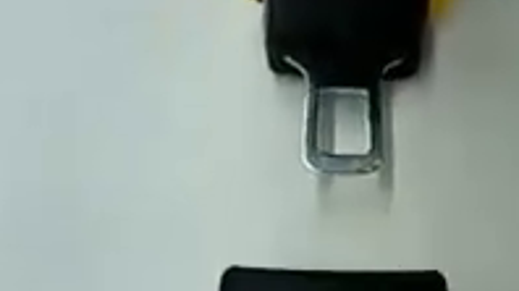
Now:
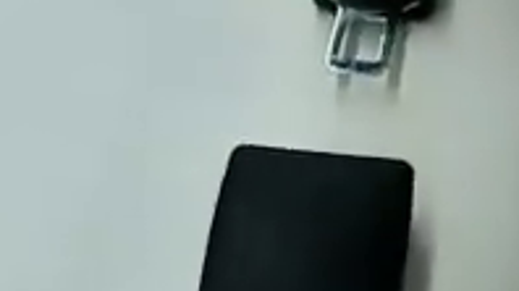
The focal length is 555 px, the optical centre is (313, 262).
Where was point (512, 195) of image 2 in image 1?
out of view
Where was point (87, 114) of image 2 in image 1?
[33, 209]
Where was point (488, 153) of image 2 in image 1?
[506, 220]
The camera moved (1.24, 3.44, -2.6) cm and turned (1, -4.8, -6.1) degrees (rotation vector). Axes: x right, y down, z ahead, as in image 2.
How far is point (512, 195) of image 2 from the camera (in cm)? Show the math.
Match in image 1: out of view, so can't triangulate
Depth by eye ≈ 17.5 cm
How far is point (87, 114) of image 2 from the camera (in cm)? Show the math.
Match in image 1: (33, 209)
Lens distortion: too large to triangulate
Depth by eye ≈ 19.9 cm
